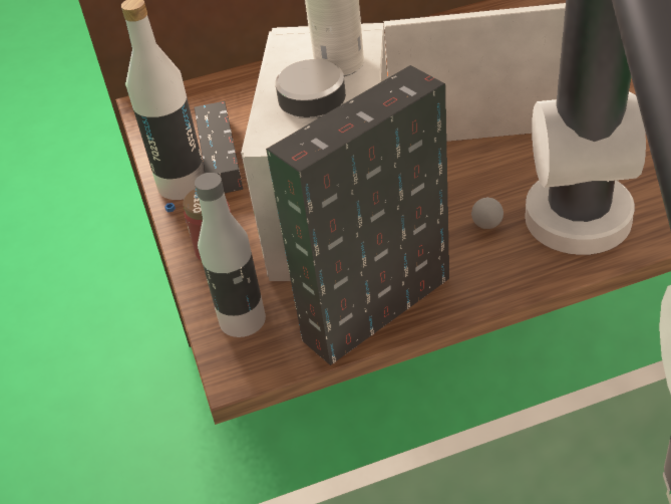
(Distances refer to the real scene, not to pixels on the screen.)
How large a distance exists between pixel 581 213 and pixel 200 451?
1.072 m

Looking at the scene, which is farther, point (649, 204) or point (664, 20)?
point (649, 204)

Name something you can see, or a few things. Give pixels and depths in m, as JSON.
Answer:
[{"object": "can", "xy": [310, 88], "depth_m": 1.135}, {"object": "bottle", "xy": [160, 108], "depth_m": 1.282}, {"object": "ball", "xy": [487, 213], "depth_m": 1.254}, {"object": "box", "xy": [218, 145], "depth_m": 1.416}]

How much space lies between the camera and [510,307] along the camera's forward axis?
1178 millimetres

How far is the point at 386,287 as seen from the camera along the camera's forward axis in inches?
44.71

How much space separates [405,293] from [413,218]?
11.5 cm

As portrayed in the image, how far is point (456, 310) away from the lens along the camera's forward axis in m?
1.183

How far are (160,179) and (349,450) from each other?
81.2 centimetres

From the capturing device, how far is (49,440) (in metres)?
2.030

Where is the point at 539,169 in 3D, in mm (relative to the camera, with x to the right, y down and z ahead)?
(262, -107, 1211)

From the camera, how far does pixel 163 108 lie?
1.284m

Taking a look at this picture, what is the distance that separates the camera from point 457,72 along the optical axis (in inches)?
52.86

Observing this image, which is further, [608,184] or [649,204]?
[649,204]

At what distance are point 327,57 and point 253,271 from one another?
0.287 meters

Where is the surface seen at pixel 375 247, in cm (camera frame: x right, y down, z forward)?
(4.6, -0.5, 107.9)

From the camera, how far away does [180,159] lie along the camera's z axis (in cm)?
134.6

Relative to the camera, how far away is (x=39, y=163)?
9.029 ft
